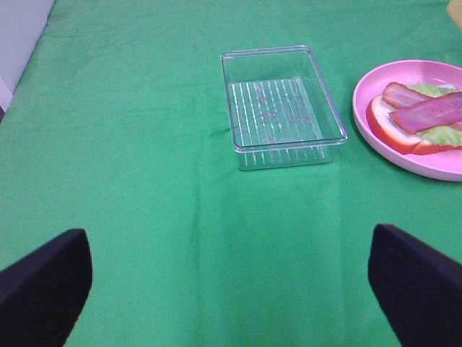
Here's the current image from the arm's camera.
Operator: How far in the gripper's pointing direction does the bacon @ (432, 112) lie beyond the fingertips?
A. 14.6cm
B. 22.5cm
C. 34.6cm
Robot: C.
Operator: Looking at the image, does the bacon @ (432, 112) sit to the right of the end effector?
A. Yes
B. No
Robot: A.
